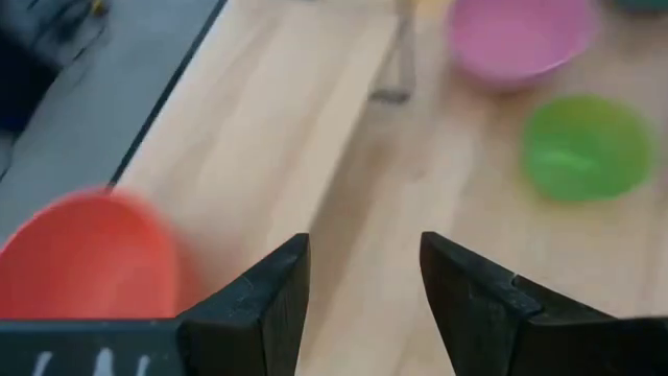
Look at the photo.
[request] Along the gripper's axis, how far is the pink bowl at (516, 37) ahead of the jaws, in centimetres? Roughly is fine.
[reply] About 36 centimetres, forward only.
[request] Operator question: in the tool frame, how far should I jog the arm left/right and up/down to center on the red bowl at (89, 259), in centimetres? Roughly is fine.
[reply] Move the gripper 21 centimetres left and 9 centimetres down.
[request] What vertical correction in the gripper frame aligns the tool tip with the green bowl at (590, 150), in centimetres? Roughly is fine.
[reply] Move the gripper 3 centimetres down.
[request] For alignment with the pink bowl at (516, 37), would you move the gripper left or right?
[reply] Right, as far as I can tell.
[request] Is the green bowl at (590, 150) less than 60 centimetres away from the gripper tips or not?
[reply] yes
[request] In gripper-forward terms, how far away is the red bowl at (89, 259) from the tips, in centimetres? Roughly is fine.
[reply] 14 centimetres from the fingertips.
